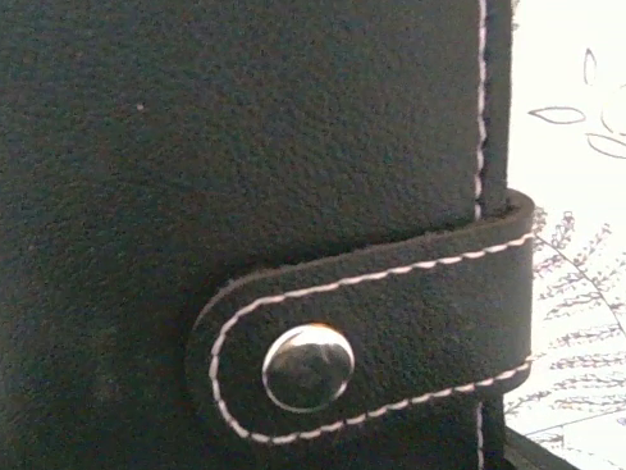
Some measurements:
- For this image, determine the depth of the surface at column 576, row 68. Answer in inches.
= 3.1
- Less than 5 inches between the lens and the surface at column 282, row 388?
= Yep.
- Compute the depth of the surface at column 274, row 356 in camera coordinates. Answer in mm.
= 61
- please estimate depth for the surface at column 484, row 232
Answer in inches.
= 2.6
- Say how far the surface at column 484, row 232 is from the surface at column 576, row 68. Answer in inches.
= 1.1
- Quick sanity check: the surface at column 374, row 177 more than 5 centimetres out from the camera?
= Yep.
